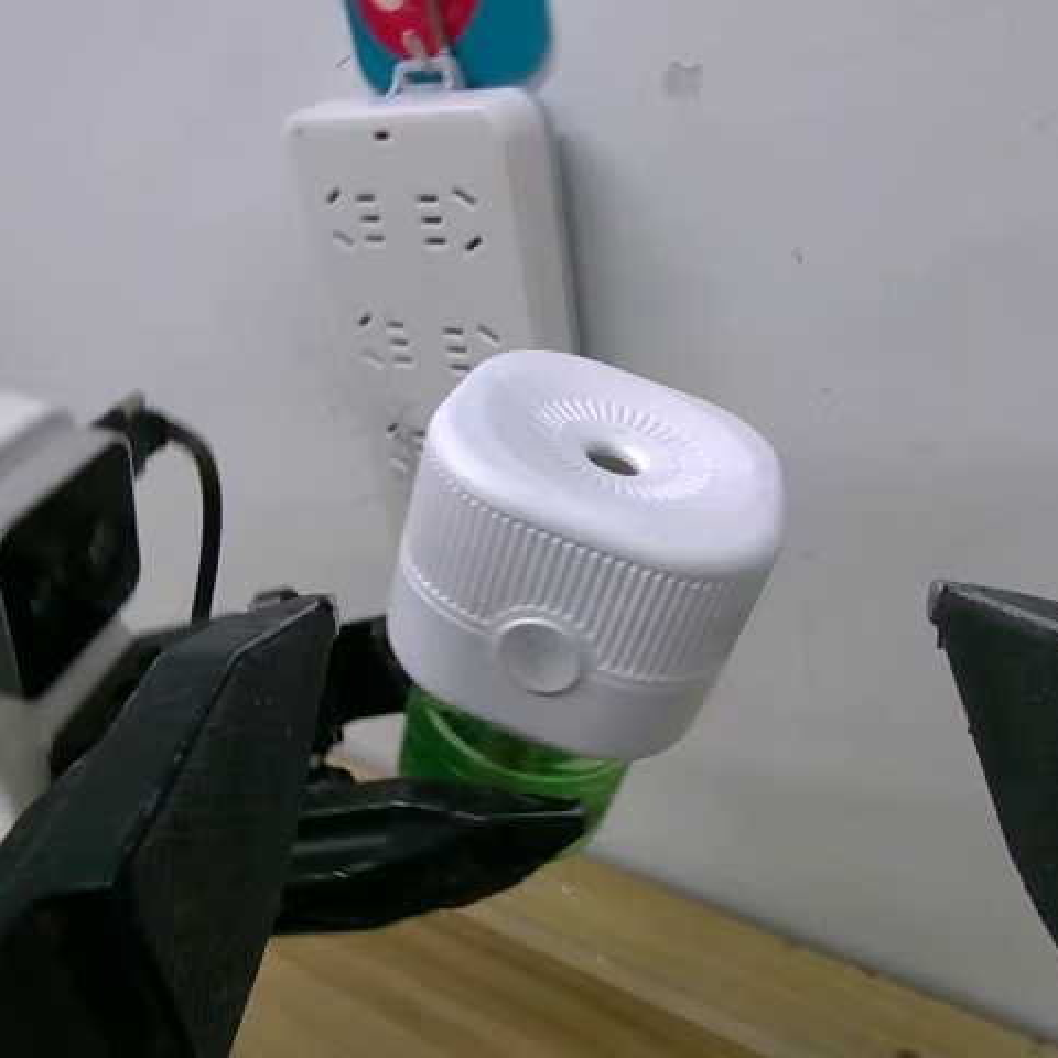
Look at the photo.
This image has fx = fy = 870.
Q: Is the breadth of the small white rounded plastic heater at 594,538 smaller than 4 inches?
A: yes
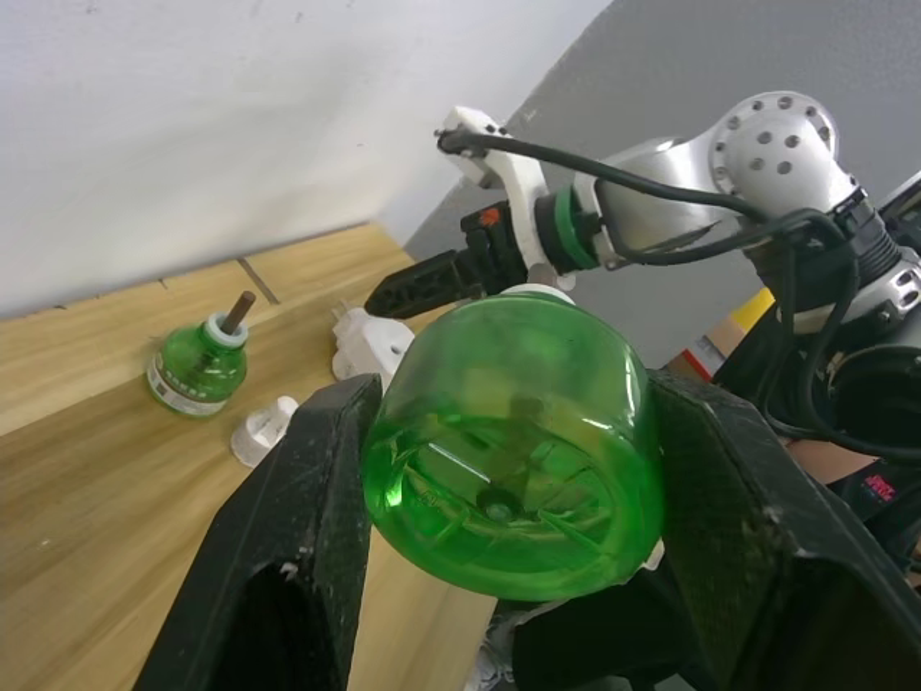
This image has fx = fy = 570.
Q: Is the breadth of the translucent green plastic bottle at 510,468 smaller than 0.9 inches?
A: no
